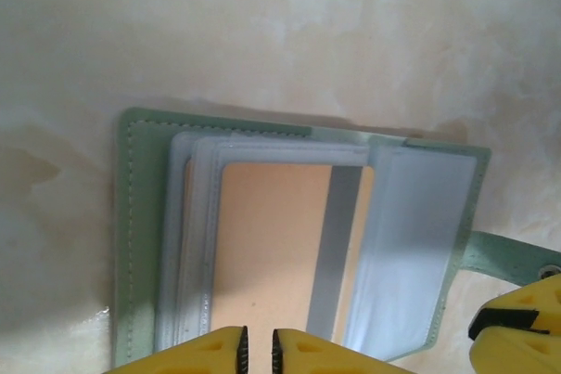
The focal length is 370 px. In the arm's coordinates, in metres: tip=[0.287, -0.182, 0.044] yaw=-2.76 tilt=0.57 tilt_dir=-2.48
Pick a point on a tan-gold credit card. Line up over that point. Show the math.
Tan-gold credit card: pixel (264, 246)
Going straight down, the gripper lands at: (224, 305)
Error right in the picture ≈ 0.014 m
Error up in the picture ≈ 0.017 m
Picture right, in the arm's axes = (cos(yaw), sin(yaw)) = (cos(-2.76), sin(-2.76)) = (-0.928, -0.372)
Picture up, in the arm's axes = (-sin(yaw), cos(yaw)) = (0.372, -0.928)
Move = error right × picture right + error up × picture up = 0.014 × (-0.928, -0.372) + 0.017 × (0.372, -0.928) = (-0.007, -0.021) m
New position = tip + move = (0.287, -0.182) + (-0.007, -0.021) = (0.280, -0.203) m
Distance to move = √((-0.007)² + (-0.021)²) = 0.022 m
Lined up to begin with (within 0.02 m)? 0.022 ≥ 0.02, so no
